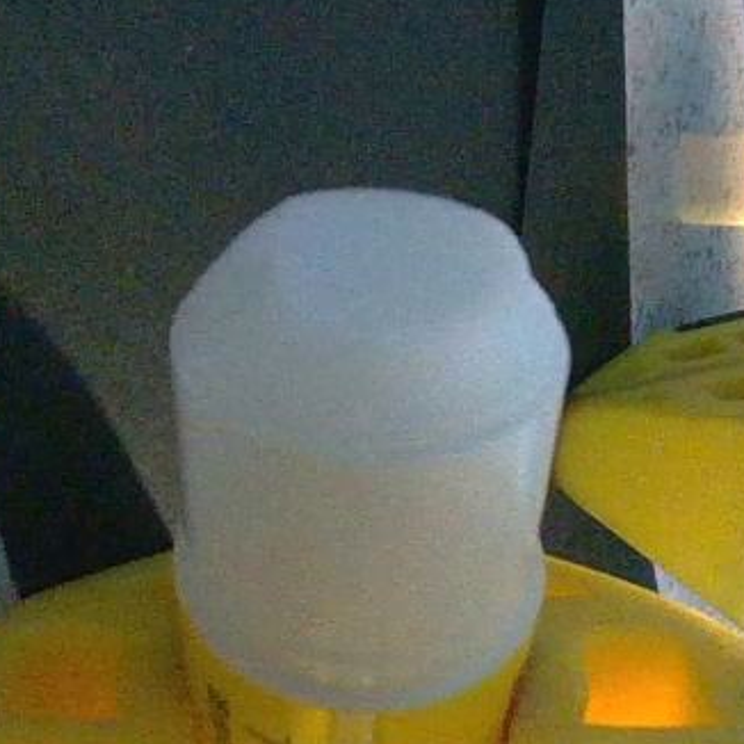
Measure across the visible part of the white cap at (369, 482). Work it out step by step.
Real size ~ 3.1 cm
Opposite edges: (369, 190), (369, 708)
Size in the image = 708 - 190 = 518 px
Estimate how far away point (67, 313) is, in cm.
8.2
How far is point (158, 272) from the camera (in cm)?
8.9
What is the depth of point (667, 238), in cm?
18.6
